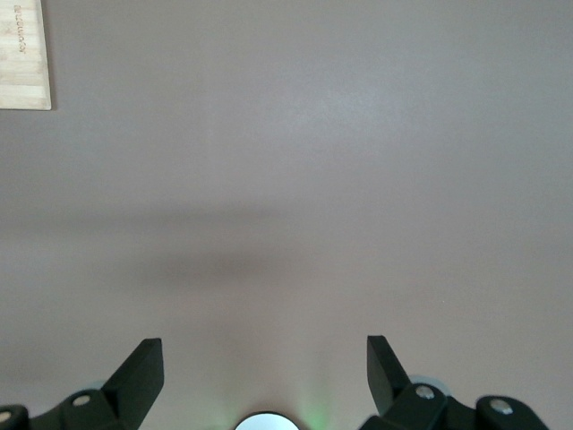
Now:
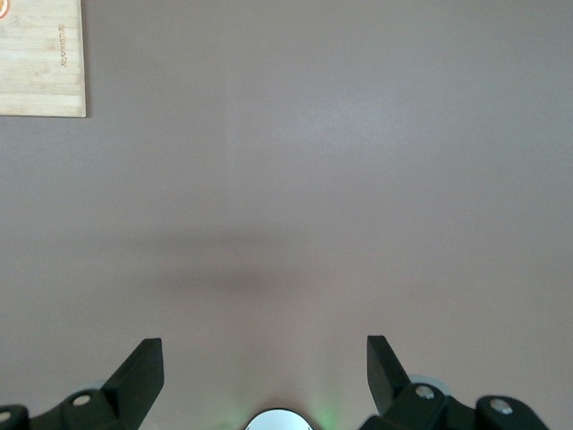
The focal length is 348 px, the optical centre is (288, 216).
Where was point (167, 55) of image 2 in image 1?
[139, 40]
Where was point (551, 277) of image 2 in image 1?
[549, 275]
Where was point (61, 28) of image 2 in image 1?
[17, 9]
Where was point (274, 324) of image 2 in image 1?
[260, 327]
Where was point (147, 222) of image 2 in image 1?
[123, 223]
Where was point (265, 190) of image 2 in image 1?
[248, 187]
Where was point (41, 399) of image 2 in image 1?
hidden
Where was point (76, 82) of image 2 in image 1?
[38, 71]
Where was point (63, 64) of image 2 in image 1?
[21, 50]
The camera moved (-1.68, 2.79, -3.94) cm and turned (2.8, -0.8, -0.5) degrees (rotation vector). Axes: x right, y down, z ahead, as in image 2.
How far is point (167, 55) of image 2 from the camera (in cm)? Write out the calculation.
Match in image 1: (139, 40)
Lens distortion: small
Corrected for the turn = (139, 40) rotated by (-2.8, 0.8, 0.5) degrees = (149, 61)
Parallax in x = 149 - 167 = -18 px
Pixels from centre = 149 - 288 = -139 px
Depth = (focal length * move right - pixels from centre * move ahead) / parallax = (348 * (-1.68) - (-139) * (-3.94)) / (-18) = (-584.64 - 547.66) / (-18) = -1132.3 / (-18) = 62.9 cm
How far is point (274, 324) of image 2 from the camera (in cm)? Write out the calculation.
Match in image 1: (260, 327)
Lens distortion: small
Corrected for the turn = (260, 327) rotated by (-2.8, 0.8, 0.5) degrees = (263, 346)
Parallax in y = 346 - 324 = 22 px
Pixels from centre = 346 - 216 = 130 px
Depth = (focal length * move down - pixels from centre * move ahead) / parallax = (348 * 2.79 - 130 * (-3.94)) / 22 = (970.92 - (-512.2)) / 22 = 1483.12 / 22 = 67.4 cm
